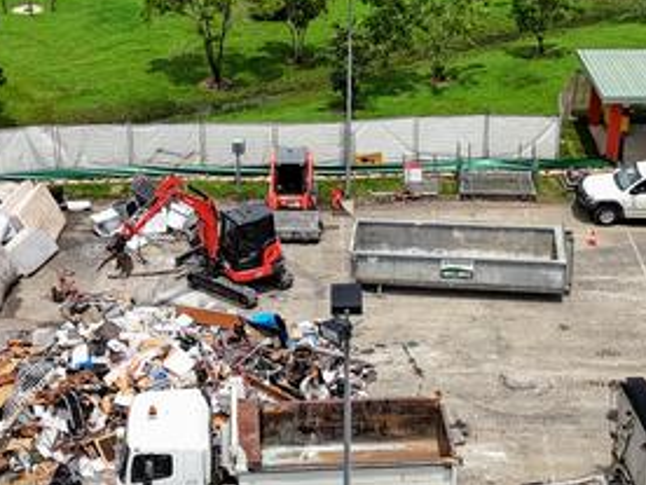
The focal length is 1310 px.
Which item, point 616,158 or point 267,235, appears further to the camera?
point 616,158

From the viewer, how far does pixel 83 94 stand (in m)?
47.7

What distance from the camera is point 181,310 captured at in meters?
33.2

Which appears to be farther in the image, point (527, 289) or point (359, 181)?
point (359, 181)

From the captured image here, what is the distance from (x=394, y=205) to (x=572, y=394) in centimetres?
1131

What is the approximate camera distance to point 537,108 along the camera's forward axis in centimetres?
4642

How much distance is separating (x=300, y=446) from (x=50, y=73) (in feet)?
89.2

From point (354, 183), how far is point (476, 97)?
8.43 meters

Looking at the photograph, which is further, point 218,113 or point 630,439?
point 218,113

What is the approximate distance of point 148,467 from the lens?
79.7ft

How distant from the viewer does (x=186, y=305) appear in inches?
1323

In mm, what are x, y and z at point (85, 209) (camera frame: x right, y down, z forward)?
(-7190, -993, 39613)

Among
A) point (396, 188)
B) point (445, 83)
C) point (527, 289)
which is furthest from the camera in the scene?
point (445, 83)

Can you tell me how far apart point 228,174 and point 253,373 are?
12391mm

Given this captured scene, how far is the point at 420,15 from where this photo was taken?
46.3 m

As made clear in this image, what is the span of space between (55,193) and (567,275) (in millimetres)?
15898

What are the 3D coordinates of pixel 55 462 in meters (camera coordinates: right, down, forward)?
(-5.70, 4.67, 27.95)

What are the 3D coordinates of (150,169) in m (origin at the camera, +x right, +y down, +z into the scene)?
(-5.49, -2.32, 41.80)

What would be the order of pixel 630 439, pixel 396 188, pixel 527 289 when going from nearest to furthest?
pixel 630 439 → pixel 527 289 → pixel 396 188

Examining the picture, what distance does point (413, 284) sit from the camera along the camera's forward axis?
34.9 m

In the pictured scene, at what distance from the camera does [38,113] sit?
46.3m

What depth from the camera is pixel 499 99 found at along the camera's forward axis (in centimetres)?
4735

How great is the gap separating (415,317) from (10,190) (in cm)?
1289
